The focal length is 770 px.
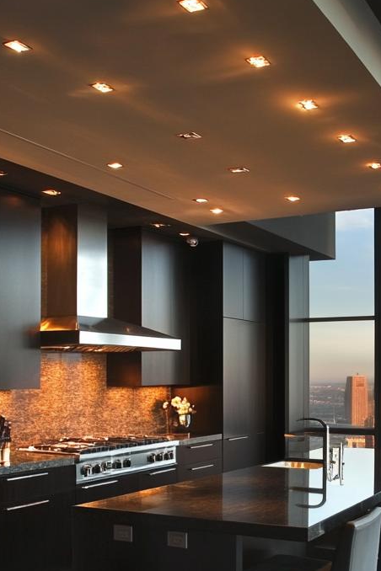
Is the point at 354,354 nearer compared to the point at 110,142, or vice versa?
the point at 110,142

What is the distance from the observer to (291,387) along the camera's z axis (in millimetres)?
8175

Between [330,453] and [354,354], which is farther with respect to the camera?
[354,354]

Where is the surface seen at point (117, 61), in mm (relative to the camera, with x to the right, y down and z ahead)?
(-279, -874, 3165)

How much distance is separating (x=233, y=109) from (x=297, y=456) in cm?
504

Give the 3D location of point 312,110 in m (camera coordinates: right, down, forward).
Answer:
(0.57, -0.81, 3.64)

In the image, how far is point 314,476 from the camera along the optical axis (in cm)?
427

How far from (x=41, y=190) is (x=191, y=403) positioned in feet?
9.55

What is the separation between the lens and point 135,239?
23.2 feet

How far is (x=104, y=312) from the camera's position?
6373 millimetres

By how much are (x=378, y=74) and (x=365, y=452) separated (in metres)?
3.06

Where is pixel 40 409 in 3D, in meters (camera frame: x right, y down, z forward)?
(-1.21, 1.01, 6.28)

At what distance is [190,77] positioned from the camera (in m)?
3.29

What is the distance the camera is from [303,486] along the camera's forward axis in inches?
152

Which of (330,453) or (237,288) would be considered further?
(237,288)

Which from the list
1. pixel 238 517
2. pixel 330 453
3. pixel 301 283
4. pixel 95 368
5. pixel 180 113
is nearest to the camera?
pixel 238 517

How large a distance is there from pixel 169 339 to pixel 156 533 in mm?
3766

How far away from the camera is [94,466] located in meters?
5.65

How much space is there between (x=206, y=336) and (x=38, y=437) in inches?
81.9

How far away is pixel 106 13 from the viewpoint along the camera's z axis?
2.80m

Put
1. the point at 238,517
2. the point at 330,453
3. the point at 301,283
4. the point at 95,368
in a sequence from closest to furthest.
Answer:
1. the point at 238,517
2. the point at 330,453
3. the point at 95,368
4. the point at 301,283

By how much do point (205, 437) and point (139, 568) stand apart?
13.1ft

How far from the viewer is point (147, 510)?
10.4 feet
